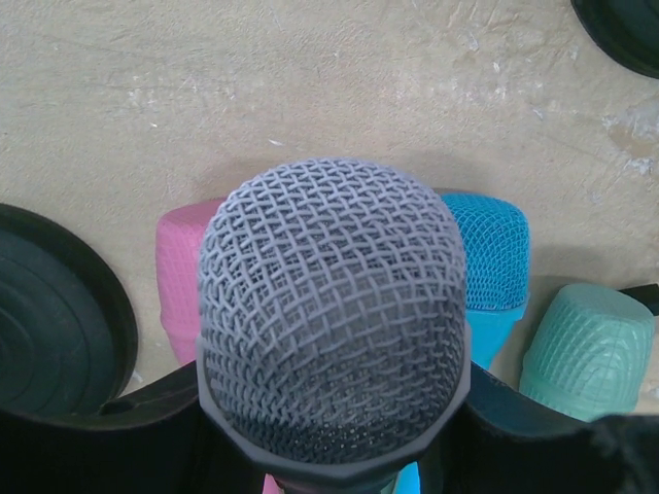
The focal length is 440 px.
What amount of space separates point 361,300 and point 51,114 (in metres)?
0.156

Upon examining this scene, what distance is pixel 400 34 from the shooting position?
0.532 feet

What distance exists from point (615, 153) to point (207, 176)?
0.547ft

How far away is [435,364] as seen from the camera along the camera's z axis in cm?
8.5

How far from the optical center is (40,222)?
0.183 meters

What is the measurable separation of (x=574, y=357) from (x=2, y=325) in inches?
8.68

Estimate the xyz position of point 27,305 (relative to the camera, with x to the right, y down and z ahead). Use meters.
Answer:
(-0.115, 0.022, 0.179)

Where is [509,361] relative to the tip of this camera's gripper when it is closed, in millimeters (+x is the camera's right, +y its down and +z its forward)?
(79, 29, 53)

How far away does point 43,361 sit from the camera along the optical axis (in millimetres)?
186

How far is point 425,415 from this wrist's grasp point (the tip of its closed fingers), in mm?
65

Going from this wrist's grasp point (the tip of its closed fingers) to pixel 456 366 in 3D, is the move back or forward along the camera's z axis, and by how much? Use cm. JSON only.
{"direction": "back", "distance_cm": 5.9}

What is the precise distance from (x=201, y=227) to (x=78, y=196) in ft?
0.229

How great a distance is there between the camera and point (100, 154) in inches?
7.02

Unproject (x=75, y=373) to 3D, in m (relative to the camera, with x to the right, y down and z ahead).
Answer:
(-0.102, 0.051, 0.188)

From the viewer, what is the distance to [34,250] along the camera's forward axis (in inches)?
6.97

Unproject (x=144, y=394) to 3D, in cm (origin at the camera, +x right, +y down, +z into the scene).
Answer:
(-3.4, 2.7, 8.3)

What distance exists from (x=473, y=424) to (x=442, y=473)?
24 millimetres

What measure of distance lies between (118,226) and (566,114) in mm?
186

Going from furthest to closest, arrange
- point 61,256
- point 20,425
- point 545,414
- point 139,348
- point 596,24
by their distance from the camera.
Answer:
point 139,348 > point 61,256 > point 596,24 > point 545,414 > point 20,425

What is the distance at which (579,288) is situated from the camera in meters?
0.172

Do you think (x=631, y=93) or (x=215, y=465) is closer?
(x=215, y=465)

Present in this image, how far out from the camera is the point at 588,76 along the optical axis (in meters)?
0.164

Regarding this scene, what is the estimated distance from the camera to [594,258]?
18.6cm

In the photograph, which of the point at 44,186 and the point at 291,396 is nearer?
the point at 291,396

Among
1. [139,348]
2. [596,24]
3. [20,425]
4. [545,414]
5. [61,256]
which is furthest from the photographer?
[139,348]

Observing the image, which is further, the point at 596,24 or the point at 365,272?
the point at 596,24

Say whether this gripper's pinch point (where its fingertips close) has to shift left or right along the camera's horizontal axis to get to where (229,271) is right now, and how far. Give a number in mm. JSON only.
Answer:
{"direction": "left", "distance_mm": 25}
